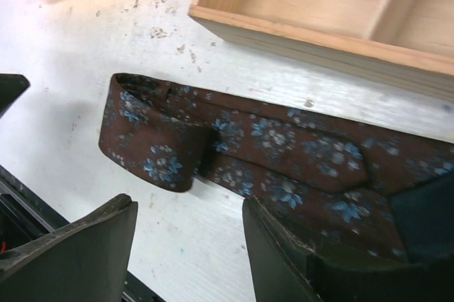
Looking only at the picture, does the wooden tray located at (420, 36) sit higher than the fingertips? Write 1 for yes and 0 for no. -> 1
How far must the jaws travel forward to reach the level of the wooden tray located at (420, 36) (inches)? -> Around 2.9in
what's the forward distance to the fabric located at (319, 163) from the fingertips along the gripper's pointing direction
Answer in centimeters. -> Around 3.2cm
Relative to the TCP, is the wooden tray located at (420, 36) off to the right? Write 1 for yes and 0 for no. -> 1
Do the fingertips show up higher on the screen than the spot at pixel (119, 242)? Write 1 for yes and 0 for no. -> 1
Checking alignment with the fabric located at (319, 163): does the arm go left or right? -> Right
